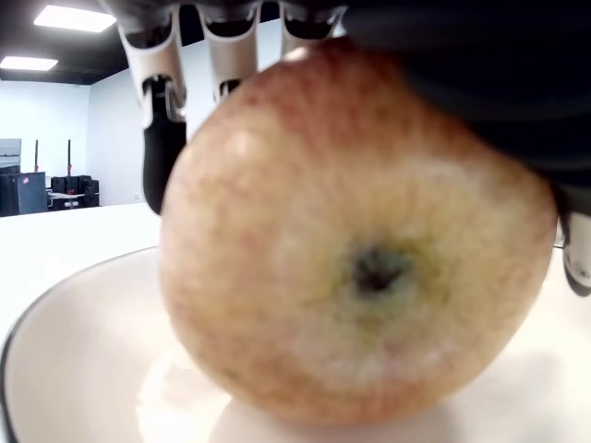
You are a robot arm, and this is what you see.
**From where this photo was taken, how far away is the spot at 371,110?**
2.7 inches

